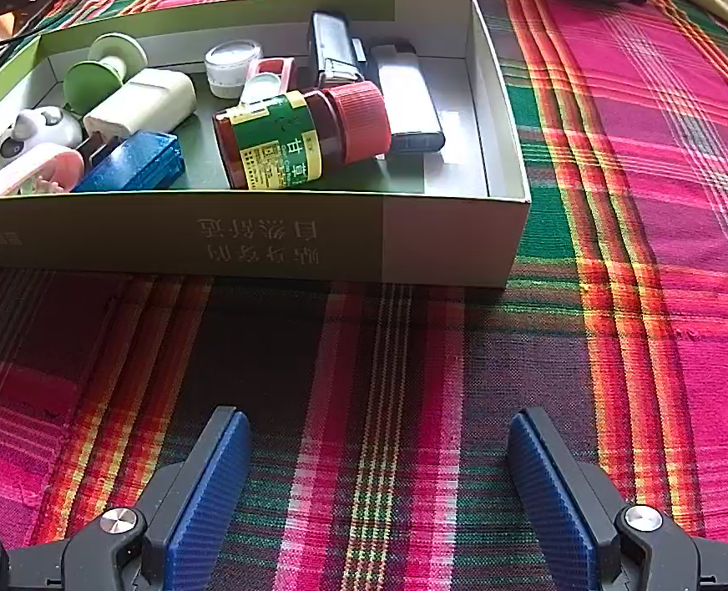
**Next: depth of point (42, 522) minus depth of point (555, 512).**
2.4 centimeters

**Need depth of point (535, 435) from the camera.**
10.2 centimeters

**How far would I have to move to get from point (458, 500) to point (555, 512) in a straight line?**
3.3 centimeters

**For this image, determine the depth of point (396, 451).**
12.1 centimeters

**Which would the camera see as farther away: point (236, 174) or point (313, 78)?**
Point (313, 78)

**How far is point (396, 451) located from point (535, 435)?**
3.5 centimeters

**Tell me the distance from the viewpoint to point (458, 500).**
11.3 centimeters

